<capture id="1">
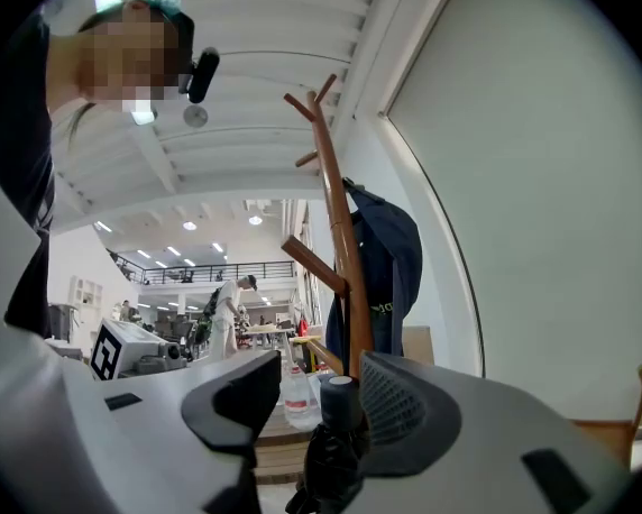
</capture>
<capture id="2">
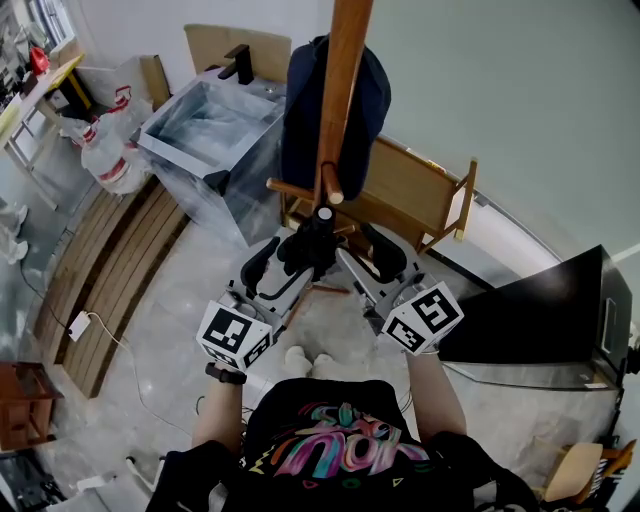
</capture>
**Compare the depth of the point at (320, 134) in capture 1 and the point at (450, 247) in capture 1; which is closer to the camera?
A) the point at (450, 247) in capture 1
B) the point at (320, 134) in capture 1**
B

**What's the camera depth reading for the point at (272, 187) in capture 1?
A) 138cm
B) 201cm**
B

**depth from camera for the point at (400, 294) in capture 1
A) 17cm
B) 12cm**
A

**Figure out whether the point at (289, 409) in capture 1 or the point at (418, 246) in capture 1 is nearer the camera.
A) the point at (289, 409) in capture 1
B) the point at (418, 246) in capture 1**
B

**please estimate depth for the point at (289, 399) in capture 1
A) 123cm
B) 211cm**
A

